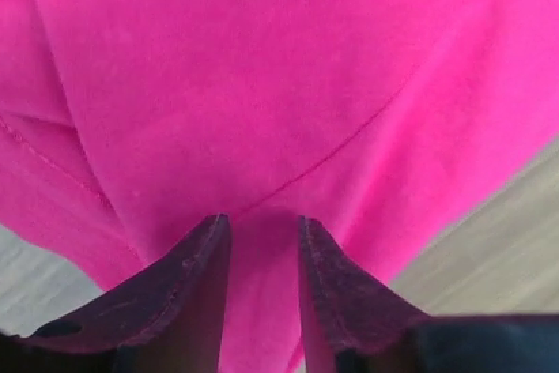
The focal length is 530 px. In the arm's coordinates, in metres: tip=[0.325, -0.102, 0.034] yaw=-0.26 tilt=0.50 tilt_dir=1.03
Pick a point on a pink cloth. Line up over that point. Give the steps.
Pink cloth: pixel (125, 37)
Where the gripper would land: (256, 202)
Gap right in the picture ≈ -0.033 m
Gap up in the picture ≈ 0.050 m
Picture right, in the arm's axes = (cos(yaw), sin(yaw)) = (cos(-0.26), sin(-0.26)) = (0.966, -0.257)
Picture up, in the arm's axes = (-sin(yaw), cos(yaw)) = (0.257, 0.966)
Move = gap right × picture right + gap up × picture up = -0.033 × (0.966, -0.257) + 0.050 × (0.257, 0.966) = (-0.019, 0.057) m
Goal = tip + move = (0.325, -0.102) + (-0.019, 0.057) = (0.306, -0.045) m
Length of the move = √((-0.019)² + 0.057²) = 0.060 m
Lined up before the move (within 0.02 m)? 0.060 ≥ 0.02, so no
